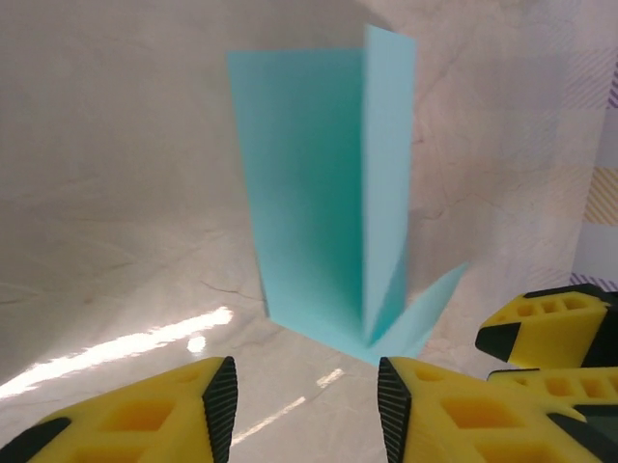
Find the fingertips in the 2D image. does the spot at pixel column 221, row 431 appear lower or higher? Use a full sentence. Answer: In the 2D image, the spot at pixel column 221, row 431 appears lower than the fingertips.
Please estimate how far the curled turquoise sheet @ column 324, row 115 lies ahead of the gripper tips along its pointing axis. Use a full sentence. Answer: The gripper's remaining advance to be level with the curled turquoise sheet is 8.8 cm.
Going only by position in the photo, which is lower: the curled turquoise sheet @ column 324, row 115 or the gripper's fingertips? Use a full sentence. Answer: In the photo, the gripper's fingertips appear lower than the curled turquoise sheet @ column 324, row 115.
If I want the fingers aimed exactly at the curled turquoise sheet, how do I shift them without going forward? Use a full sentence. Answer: The planar move that aligns the end effector with the curled turquoise sheet is 0.8 cm to the right and 4.8 cm up.
